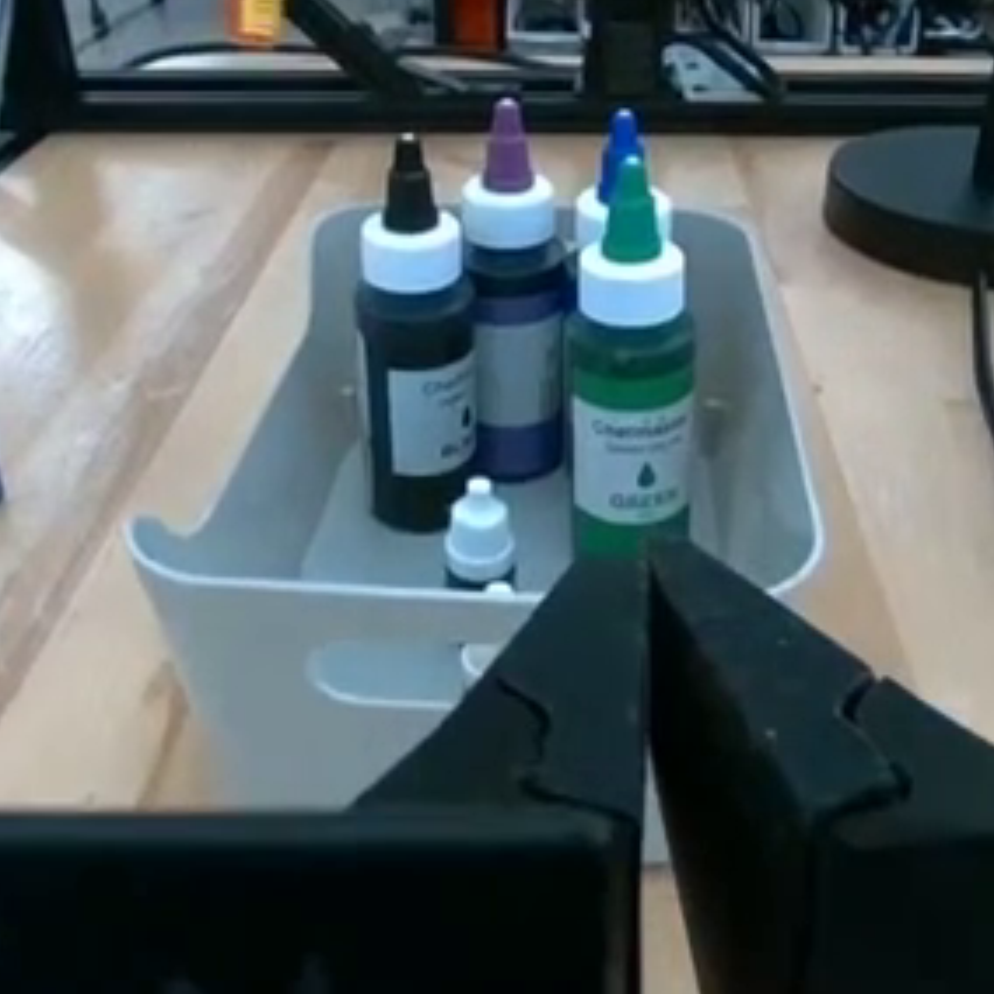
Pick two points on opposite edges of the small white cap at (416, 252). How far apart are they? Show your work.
True size ≈ 2.6 cm
Edges: (362, 252), (460, 252)
Size in the image = 460 − 362 = 98 px
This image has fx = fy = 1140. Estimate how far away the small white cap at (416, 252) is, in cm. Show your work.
Depth = focal length × true size ÷ size in the image = 1140 × 2.6 ÷ 98 = 30.2 cm
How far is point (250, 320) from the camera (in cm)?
48.2
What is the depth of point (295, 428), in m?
0.333
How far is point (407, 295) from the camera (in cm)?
31.1
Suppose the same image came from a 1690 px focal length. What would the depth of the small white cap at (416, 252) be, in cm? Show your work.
Depth = focal length × true size ÷ size in the image = 1690 × 2.6 ÷ 98 = 44.8 cm
